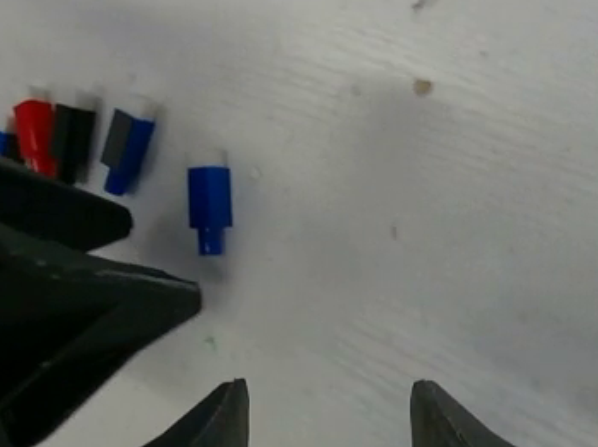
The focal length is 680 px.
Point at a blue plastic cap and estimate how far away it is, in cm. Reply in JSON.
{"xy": [209, 181], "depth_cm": 24.6}
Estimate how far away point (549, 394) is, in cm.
20.3
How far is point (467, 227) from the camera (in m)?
0.211
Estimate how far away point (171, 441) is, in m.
0.104
